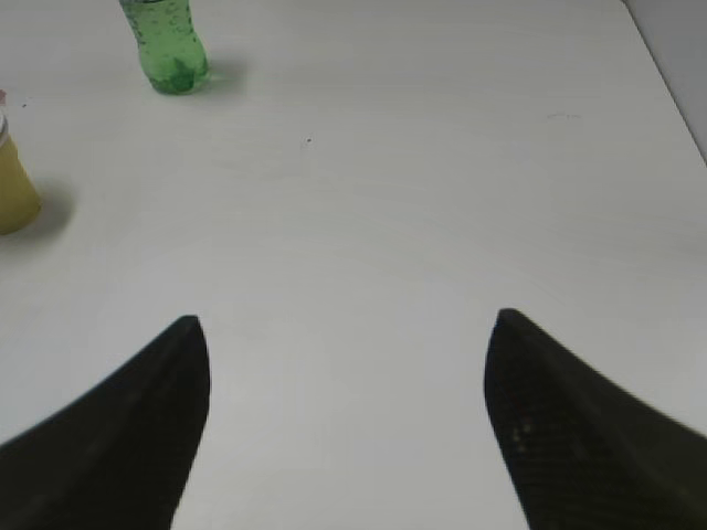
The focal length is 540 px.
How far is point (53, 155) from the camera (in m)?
0.461
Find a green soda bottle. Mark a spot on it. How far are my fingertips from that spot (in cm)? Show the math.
Where the fingertips would meet: at (350, 358), depth ≈ 12.1 cm
Green soda bottle: at (172, 55), depth ≈ 48.1 cm
Forward = object depth - fingertip depth = 48.1 - 12.1 = 36.0 cm
Right of the fingertips ≈ -16.0 cm
Down from the fingertips ≈ -19.2 cm
Distance = √(forward² + right² + down²) = √(36.0² + (-16.0)² + (-19.2)²) = 43.8 cm
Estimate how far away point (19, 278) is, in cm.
38.7
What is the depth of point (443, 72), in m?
0.524
